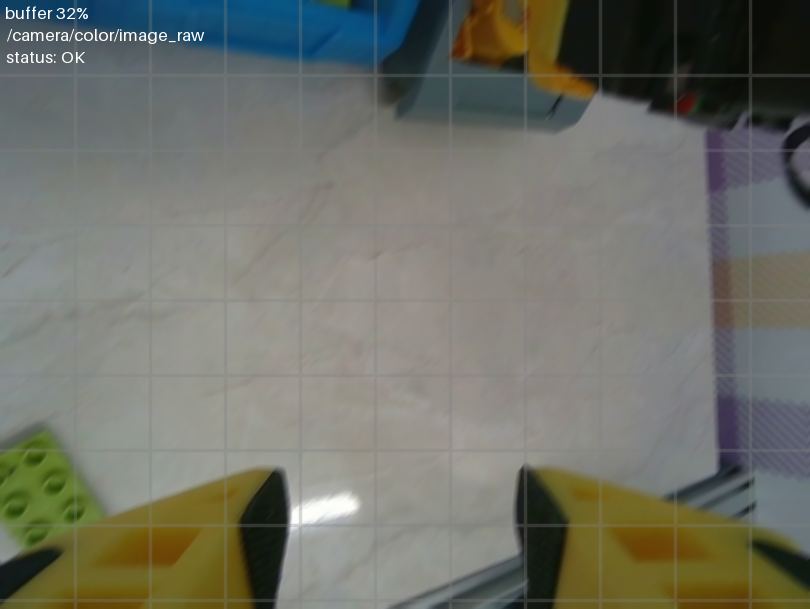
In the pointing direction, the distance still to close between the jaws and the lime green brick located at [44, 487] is 97 mm.
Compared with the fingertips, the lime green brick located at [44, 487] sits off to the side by 160 mm left.
